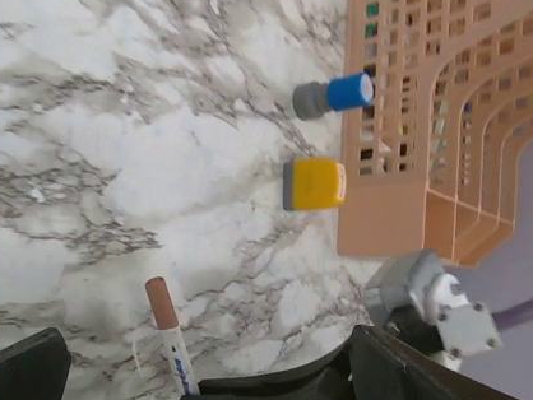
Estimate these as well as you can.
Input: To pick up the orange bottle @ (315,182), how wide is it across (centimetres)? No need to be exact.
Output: 5 cm
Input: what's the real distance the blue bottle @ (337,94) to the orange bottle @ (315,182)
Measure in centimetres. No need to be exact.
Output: 8 cm
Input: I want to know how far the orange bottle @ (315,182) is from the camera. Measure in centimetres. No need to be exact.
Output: 42 cm
